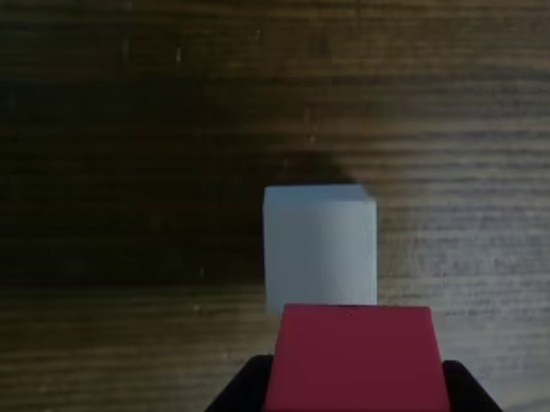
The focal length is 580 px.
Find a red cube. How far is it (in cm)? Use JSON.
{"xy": [356, 368], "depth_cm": 8.5}
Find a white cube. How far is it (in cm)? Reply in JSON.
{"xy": [320, 241], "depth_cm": 13.2}
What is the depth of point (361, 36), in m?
0.153
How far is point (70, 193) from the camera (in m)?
0.148
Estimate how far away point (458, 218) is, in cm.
16.3
